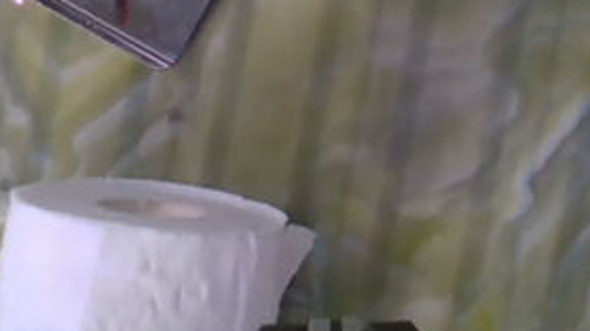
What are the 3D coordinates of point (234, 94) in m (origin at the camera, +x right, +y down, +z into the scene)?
(-0.027, -0.032, 0.422)

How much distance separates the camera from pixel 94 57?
0.427m

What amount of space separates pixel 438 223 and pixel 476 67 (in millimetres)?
71

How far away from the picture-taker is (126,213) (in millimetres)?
353

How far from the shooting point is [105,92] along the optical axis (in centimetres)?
42.8

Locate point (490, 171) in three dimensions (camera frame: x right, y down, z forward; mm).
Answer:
(87, 3, 414)

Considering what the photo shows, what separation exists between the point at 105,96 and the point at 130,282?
123mm

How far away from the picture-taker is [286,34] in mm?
418

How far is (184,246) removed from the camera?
0.335 metres

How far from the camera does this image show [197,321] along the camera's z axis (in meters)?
0.343

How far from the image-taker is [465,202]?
0.416m

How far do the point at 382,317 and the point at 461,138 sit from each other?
3.41 inches

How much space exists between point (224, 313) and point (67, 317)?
55mm

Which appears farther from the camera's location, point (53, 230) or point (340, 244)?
point (340, 244)

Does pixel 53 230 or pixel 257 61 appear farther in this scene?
pixel 257 61

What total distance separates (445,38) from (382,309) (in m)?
0.123

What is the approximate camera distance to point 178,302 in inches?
13.30

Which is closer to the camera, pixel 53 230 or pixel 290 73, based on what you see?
pixel 53 230

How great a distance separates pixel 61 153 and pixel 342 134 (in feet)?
0.415

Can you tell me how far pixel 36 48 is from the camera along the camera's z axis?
1.408 ft

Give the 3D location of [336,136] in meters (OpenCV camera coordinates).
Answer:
(0.019, -0.013, 0.419)
